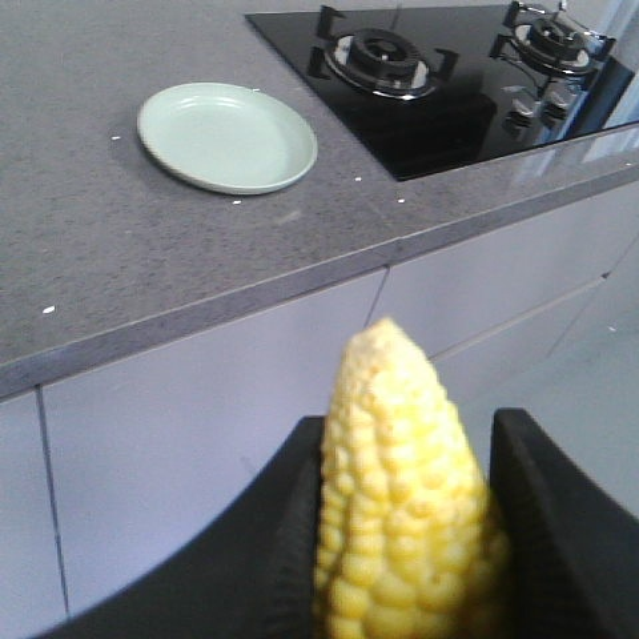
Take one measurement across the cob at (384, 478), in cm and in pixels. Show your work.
True span ≈ 2.2 cm
Endpoints: (322, 478), (483, 478)
Apparent span = 483 - 322 = 161 px
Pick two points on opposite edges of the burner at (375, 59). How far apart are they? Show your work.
True span ≈ 16.4 cm
Endpoints: (332, 41), (433, 84)
Apparent span = √((433 - 332)² + (84 - 41)²) = 110 px
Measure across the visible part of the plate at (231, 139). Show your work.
True span ≈ 19.7 cm
Endpoints: (137, 120), (316, 156)
Apparent span = √((316 - 137)² + (156 - 120)²) = 183 px
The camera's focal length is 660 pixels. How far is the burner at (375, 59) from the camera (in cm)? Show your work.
Depth = focal length · true span / apparent span = 660 · 16.4 / 110 = 98.4 cm
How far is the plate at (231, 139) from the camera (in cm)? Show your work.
Depth = focal length · true span / apparent span = 660 · 19.7 / 183 = 71.0 cm
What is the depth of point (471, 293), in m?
1.044
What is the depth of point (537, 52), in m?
1.219
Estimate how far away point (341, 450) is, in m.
0.092
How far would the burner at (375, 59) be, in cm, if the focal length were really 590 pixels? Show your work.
Depth = focal length · true span / apparent span = 590 · 16.4 / 110 = 88.0 cm
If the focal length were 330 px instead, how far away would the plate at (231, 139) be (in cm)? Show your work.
Depth = focal length · true span / apparent span = 330 · 19.7 / 183 = 35.5 cm
